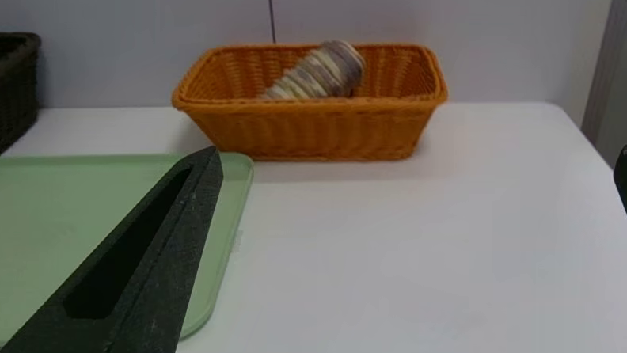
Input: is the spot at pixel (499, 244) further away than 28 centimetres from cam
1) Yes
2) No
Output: 1) Yes
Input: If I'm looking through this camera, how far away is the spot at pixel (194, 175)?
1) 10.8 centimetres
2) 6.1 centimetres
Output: 1) 10.8 centimetres
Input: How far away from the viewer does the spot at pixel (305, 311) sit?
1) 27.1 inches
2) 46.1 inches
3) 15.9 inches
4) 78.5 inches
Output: 3) 15.9 inches
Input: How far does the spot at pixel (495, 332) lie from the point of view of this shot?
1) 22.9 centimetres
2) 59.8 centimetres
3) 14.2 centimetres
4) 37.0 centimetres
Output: 4) 37.0 centimetres
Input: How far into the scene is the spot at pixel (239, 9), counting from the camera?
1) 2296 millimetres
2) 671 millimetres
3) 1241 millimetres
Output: 2) 671 millimetres
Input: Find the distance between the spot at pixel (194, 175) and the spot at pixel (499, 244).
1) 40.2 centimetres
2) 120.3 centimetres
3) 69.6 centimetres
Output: 1) 40.2 centimetres
